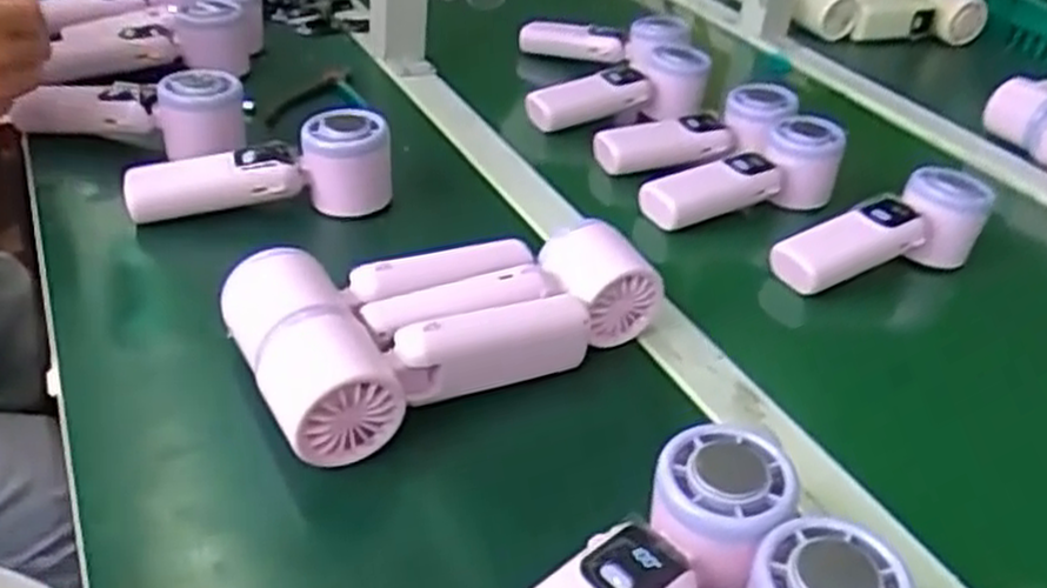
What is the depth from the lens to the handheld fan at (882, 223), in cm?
62.8
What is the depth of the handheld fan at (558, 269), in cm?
49.5
